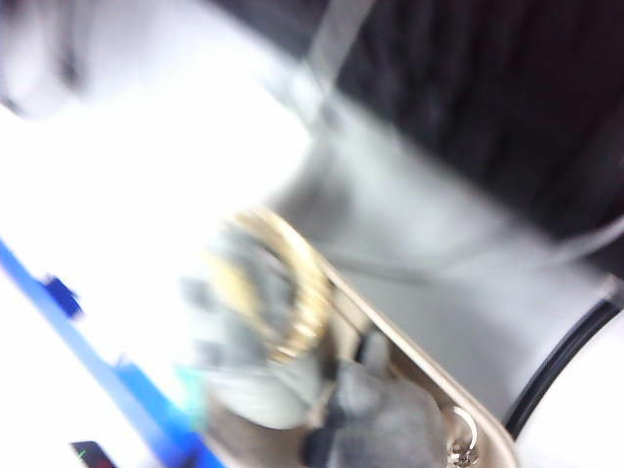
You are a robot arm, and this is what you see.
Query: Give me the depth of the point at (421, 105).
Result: 20.1 cm
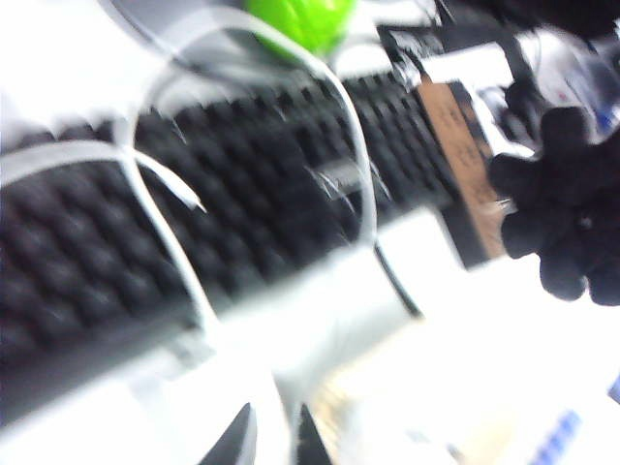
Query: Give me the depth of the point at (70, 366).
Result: 19.5 cm
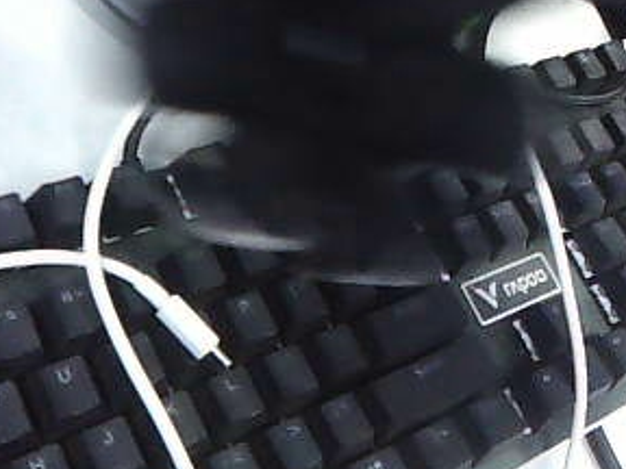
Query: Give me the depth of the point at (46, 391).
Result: 25.3 cm
